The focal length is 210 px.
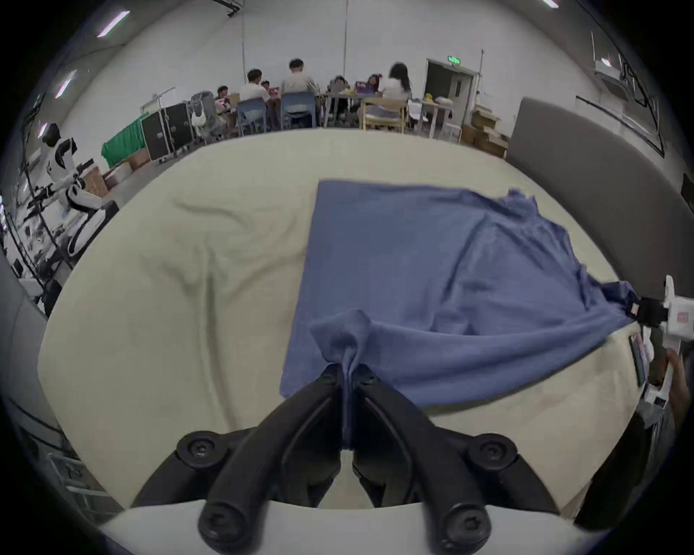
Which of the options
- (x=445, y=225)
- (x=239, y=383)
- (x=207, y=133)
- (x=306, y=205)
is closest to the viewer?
(x=239, y=383)

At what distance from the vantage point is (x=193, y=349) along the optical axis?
18.2 centimetres

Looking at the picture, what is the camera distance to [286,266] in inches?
10.37

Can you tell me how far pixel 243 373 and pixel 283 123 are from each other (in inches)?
123.26

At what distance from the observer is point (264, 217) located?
0.34 metres

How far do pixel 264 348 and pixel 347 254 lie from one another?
156 mm

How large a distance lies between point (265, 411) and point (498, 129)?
24.507 ft

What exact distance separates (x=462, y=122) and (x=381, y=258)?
6830mm

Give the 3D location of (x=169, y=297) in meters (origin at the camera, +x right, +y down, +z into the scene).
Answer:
(-0.252, 0.027, 0.220)

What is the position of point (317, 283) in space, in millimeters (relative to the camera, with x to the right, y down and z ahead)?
(-36, 6, 248)

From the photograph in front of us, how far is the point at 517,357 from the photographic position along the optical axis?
15.6 centimetres

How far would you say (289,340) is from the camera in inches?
7.93

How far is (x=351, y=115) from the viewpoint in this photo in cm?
308.6

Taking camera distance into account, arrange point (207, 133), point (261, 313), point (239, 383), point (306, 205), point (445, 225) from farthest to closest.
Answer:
1. point (207, 133)
2. point (306, 205)
3. point (445, 225)
4. point (261, 313)
5. point (239, 383)

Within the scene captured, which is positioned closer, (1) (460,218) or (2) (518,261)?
(2) (518,261)

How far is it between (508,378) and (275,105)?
11.848 feet

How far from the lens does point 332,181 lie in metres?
0.42

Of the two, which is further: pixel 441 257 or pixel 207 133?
pixel 207 133

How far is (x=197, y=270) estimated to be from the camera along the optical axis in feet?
0.83

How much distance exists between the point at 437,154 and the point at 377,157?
0.31m

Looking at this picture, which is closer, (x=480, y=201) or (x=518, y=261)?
(x=518, y=261)

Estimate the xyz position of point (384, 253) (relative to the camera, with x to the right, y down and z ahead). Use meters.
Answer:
(0.047, -0.031, 0.256)

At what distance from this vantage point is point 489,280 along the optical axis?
226 mm
